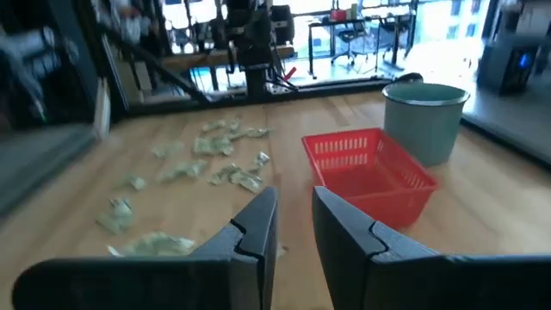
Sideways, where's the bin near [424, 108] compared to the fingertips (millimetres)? My estimate is 181 millimetres to the right.
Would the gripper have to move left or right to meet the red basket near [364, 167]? right
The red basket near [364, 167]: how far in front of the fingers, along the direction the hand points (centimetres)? 27.6 centimetres ahead.
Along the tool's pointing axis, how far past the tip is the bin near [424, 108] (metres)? 0.259 metres.
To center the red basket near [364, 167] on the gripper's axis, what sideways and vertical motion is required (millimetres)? It's 119 millimetres to the right and 105 millimetres down in the gripper's frame.
